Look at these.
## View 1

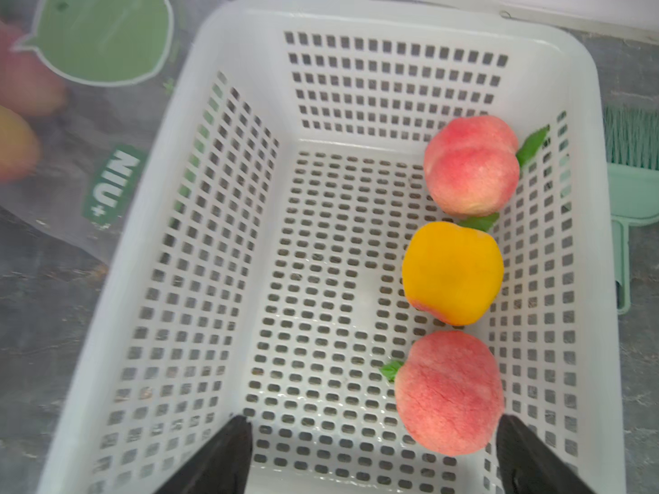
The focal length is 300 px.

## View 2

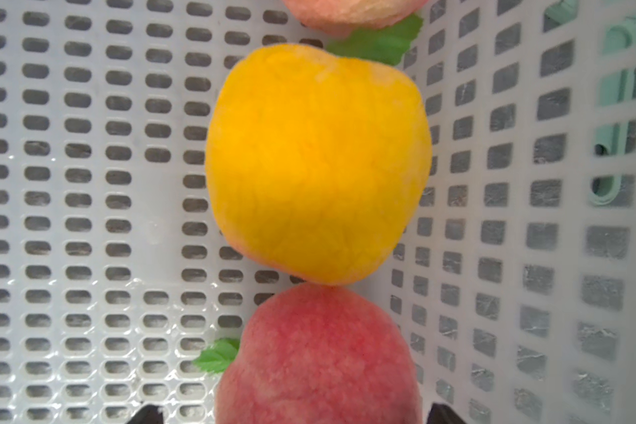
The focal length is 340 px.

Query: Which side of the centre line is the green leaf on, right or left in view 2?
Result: Left.
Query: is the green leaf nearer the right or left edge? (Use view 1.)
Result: Right.
